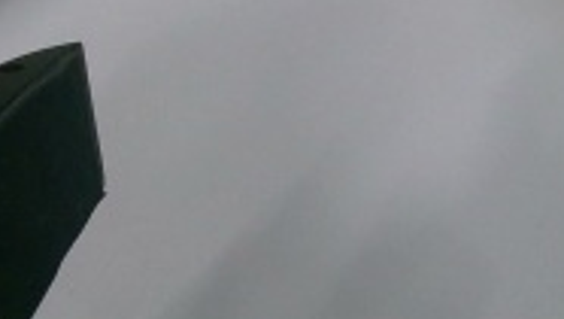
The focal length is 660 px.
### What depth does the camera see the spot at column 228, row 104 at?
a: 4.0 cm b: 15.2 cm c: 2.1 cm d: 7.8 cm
b

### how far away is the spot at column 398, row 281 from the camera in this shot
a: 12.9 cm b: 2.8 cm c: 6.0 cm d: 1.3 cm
a

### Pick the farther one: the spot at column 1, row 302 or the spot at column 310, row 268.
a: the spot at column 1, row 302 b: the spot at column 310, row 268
b

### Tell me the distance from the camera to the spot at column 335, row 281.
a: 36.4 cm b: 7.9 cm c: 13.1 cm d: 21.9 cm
c

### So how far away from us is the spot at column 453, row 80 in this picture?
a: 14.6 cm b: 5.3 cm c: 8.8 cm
a

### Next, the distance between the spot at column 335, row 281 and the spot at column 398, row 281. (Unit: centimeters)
1.2 cm

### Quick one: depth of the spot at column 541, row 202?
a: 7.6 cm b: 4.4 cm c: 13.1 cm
c

